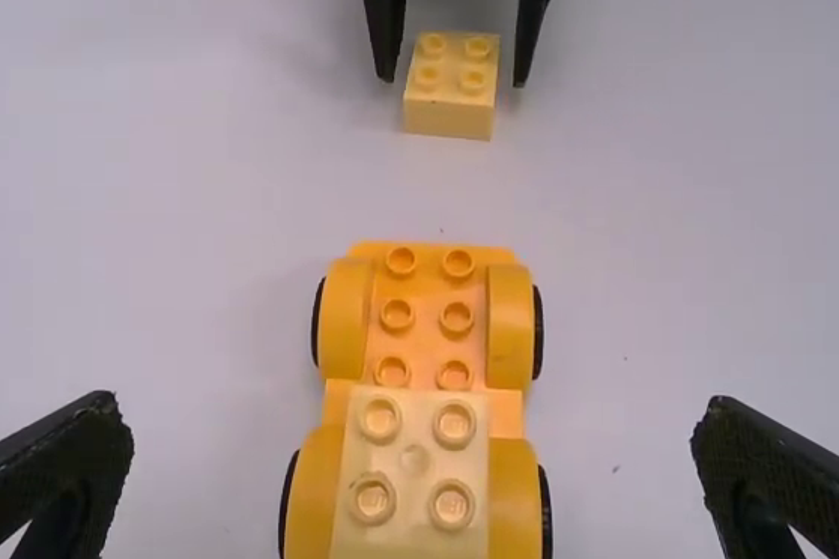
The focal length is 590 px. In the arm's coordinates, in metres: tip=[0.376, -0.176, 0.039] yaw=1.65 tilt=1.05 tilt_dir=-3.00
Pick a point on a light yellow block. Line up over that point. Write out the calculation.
Light yellow block: pixel (451, 81)
Spot straight below the gripper: (428, 469)
Offset right in the image: about 0.010 m
Offset up in the image: about 0.133 m
Image right, in the arm's axes = (cos(yaw), sin(yaw)) = (cos(1.65), sin(1.65)) = (-0.079, 0.997)
Image up, in the arm's axes = (-sin(yaw), cos(yaw)) = (-0.997, -0.079)
Move = offset right * image right + offset up * image up = 0.010 * (-0.079, 0.997) + 0.133 * (-0.997, -0.079) = (-0.133, -0.001) m
Goal = tip + move = (0.376, -0.176) + (-0.133, -0.001) = (0.243, -0.177) m
Distance to move = sqrt((-0.133)^2 + (-0.001)^2) = 0.133 m
Lined up already (within 0.02 m)? 0.133 >= 0.02, so no
